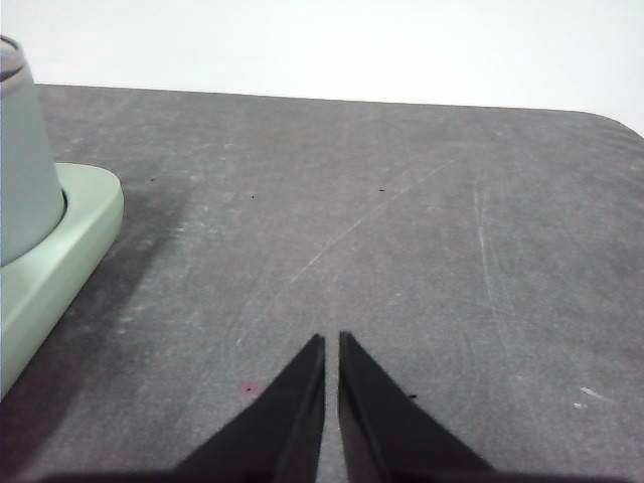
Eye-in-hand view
In the gripper frame, what is the left/right and up/down move toward the steamer at (x=22, y=160) in cm? Move the gripper 15.9 centimeters left and 2.5 centimeters up.
Tell me how much farther the gripper must advance to line up with the steamer at (x=22, y=160). Report lengths in cm. That'd be 13.0 centimeters.
